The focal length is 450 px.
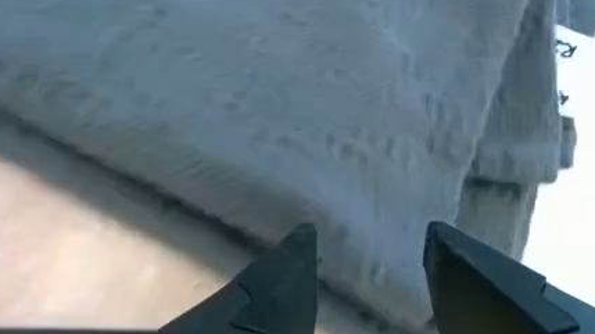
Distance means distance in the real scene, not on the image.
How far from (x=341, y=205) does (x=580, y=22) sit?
16.2 cm

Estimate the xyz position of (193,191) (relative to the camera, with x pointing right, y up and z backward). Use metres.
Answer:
(-0.030, -0.007, -0.130)

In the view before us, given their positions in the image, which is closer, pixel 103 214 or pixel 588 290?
pixel 103 214

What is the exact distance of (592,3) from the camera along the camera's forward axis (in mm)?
207

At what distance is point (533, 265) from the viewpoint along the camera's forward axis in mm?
160

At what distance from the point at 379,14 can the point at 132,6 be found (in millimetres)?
82

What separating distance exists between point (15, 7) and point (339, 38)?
0.320 feet

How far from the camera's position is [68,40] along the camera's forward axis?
133mm

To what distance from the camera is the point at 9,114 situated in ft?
0.431

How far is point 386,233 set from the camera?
5.23 inches

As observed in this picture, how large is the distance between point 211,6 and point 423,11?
0.253ft

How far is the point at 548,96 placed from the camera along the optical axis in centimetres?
16.5

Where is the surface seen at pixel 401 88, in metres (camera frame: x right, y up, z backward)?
(0.035, 0.027, -0.151)

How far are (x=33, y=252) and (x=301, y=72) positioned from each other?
93 millimetres

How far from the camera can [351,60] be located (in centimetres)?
15.0

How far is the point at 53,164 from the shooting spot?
131 mm

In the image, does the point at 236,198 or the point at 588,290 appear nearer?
the point at 236,198

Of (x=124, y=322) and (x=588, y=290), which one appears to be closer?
(x=124, y=322)

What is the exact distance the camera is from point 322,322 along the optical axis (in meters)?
0.136

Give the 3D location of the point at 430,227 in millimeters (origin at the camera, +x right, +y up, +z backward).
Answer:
(30, -14, -99)

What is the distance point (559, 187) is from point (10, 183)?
0.190 metres
